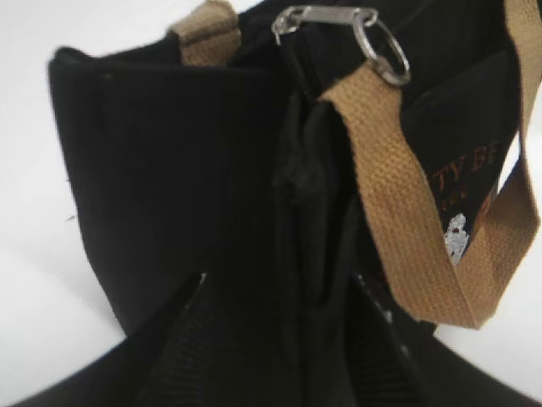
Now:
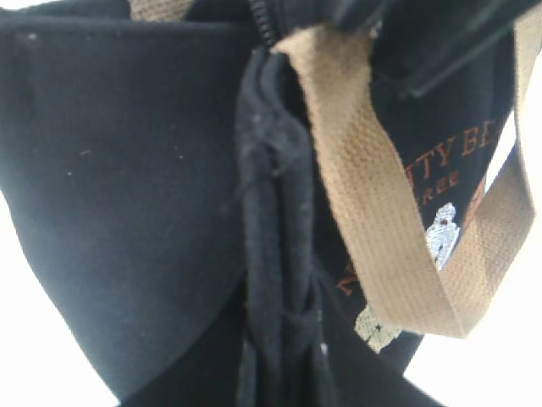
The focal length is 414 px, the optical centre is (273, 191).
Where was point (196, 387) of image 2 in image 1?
on the gripper
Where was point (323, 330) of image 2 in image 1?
on the gripper
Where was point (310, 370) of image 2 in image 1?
on the gripper
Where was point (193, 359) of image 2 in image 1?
on the gripper
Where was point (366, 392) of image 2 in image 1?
on the gripper
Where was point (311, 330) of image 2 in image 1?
on the gripper
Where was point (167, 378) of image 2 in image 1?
on the gripper
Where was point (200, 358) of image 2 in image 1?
on the gripper
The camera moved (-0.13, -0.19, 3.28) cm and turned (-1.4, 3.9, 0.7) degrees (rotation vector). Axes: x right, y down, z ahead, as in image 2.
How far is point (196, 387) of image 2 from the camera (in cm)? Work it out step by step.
Same point in image 1: it moves with the camera, so can't triangulate
Depth by eye ≈ 6.5 cm
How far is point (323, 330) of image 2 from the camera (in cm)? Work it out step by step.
Same point in image 1: it moves with the camera, so can't triangulate
Depth by eye ≈ 8.5 cm
